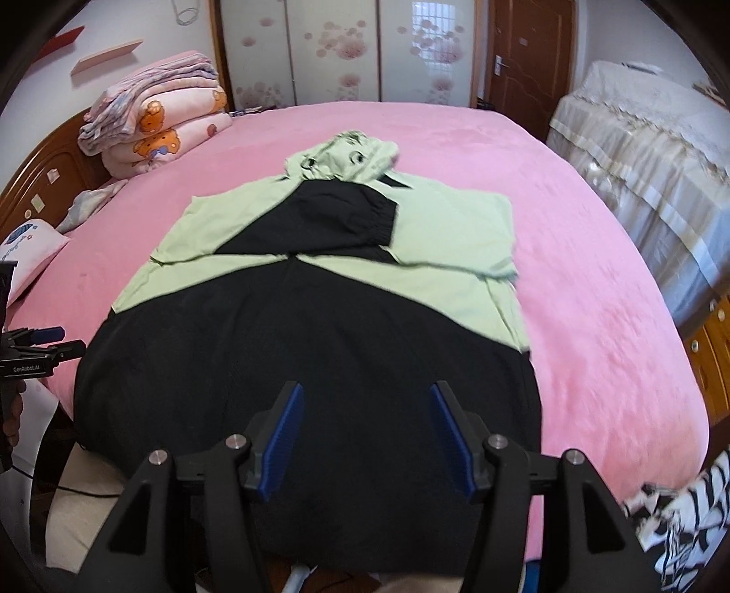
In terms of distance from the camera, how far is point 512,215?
0.369m

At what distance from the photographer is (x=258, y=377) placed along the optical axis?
23.4 cm

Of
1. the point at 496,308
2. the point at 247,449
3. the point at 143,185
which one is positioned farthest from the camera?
the point at 143,185

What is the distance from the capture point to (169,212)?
1.646 ft

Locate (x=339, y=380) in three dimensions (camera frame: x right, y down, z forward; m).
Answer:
(-0.021, 0.057, 0.233)

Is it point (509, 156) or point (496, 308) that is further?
point (509, 156)

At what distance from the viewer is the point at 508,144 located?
0.694 metres

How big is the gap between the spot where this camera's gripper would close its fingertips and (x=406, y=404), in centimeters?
10.3

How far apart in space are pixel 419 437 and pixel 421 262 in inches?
7.95

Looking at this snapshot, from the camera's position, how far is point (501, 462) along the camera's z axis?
6.3 cm

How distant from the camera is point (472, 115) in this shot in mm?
1007

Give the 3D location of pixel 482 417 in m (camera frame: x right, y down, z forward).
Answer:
(0.099, 0.086, 0.206)

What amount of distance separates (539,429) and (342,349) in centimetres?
19.6

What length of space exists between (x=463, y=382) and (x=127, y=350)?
39.7cm

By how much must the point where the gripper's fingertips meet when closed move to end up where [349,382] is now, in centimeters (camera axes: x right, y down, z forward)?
(-1.3, 2.1, 10.3)

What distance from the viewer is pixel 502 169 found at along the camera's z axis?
537 mm

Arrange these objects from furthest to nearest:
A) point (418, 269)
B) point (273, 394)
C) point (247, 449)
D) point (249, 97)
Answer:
point (249, 97)
point (418, 269)
point (273, 394)
point (247, 449)

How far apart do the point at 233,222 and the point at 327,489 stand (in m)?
0.406

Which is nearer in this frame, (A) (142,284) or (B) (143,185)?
(A) (142,284)

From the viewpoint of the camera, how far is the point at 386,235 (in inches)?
14.37

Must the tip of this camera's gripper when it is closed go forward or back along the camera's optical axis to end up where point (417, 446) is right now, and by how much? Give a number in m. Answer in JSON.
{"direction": "forward", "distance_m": 0.070}

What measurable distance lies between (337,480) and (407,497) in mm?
56

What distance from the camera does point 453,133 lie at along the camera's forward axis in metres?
0.744

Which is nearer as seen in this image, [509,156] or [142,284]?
[142,284]

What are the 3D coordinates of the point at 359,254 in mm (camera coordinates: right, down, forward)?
(-6, -75, 346)

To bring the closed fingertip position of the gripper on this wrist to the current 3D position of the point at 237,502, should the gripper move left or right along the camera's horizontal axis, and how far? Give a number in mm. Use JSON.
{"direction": "left", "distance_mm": 31}

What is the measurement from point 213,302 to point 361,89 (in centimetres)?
222.9
